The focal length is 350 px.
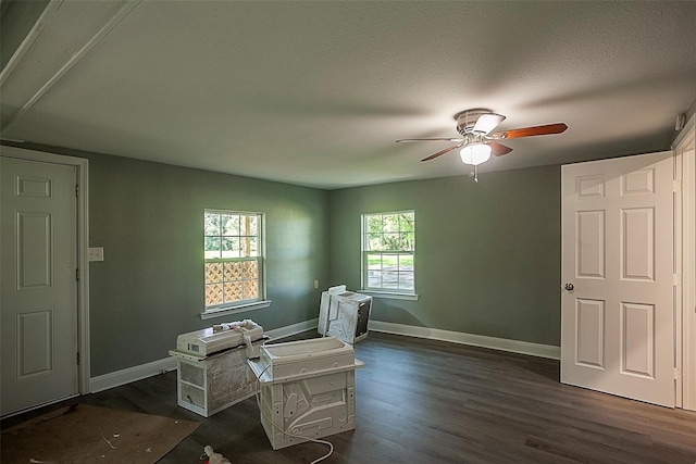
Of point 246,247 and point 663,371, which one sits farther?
point 246,247

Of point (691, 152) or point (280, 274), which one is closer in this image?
point (691, 152)

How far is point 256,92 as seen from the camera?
2.02 meters

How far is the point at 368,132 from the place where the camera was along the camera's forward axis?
2758mm

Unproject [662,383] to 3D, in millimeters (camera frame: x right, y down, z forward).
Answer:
(2653, 1274, 2918)

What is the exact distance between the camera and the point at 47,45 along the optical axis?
146cm

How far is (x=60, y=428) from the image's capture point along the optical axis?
2658mm

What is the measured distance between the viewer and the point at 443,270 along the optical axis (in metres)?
4.91

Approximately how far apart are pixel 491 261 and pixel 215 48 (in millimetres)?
4065

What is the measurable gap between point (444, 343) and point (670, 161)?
3105 mm

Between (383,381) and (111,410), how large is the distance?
7.96 ft

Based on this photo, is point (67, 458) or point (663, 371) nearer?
point (67, 458)

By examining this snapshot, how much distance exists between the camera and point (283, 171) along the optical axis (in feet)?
14.2

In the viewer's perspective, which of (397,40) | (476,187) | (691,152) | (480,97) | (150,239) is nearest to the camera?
(397,40)

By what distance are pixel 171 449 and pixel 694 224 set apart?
4322 mm

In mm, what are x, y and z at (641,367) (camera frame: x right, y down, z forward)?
(2543, 1179, 3004)

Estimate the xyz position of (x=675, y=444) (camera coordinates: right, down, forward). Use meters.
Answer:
(2.26, 1.47, 2.39)

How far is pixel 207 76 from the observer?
5.93 feet

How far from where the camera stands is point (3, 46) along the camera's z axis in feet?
4.93

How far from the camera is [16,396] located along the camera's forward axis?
292 cm

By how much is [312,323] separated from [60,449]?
139 inches

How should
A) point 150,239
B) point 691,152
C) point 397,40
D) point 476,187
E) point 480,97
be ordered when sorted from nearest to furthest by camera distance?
point 397,40, point 480,97, point 691,152, point 150,239, point 476,187

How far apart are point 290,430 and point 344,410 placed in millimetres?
411
